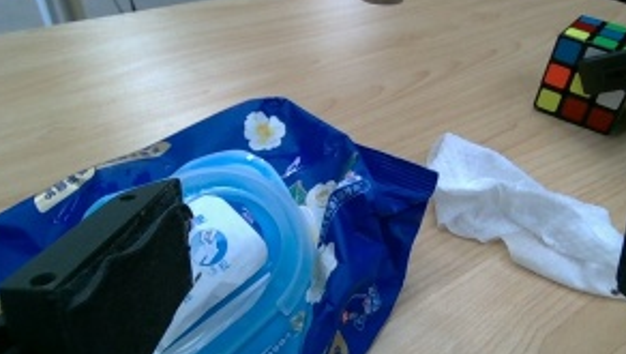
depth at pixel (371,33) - 441 millimeters
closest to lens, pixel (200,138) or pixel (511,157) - pixel (200,138)
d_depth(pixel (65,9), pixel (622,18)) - 1010 millimeters
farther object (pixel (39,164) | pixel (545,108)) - pixel (545,108)
